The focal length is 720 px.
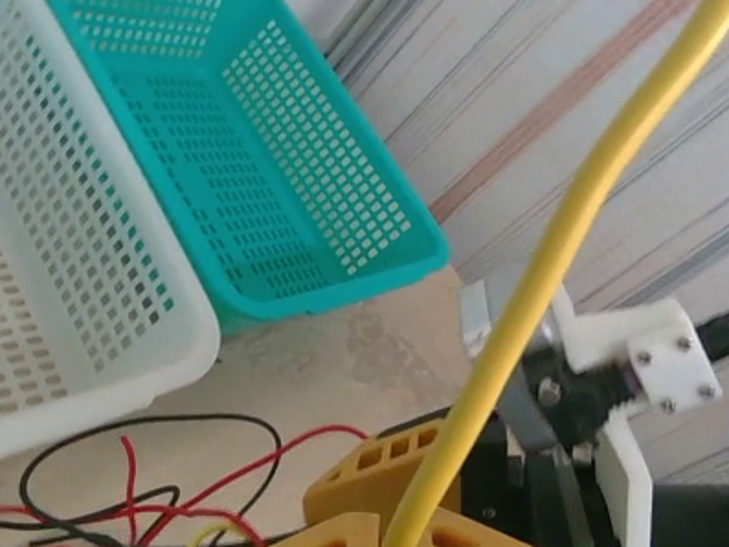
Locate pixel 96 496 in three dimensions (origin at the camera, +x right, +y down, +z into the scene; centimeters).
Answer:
(-15.9, 13.2, 42.4)

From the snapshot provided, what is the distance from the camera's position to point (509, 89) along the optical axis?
2.706ft

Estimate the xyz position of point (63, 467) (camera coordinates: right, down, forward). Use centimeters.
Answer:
(-17.7, 11.4, 42.2)

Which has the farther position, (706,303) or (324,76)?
(706,303)

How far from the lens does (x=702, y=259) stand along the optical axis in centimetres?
72.7

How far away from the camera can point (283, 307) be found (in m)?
0.458

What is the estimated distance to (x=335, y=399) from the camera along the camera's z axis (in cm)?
59.0

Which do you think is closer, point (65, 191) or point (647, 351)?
point (647, 351)

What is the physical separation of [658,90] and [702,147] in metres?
0.732

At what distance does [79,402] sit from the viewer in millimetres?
337

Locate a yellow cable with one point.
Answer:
[606,156]

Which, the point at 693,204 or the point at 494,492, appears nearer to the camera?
the point at 494,492

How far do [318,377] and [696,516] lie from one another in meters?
0.413

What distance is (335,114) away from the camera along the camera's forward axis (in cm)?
66.8

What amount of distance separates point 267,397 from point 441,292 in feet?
0.958

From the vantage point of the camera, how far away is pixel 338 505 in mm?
254

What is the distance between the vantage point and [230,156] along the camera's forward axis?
0.678 meters

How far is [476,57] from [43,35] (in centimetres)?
51.9
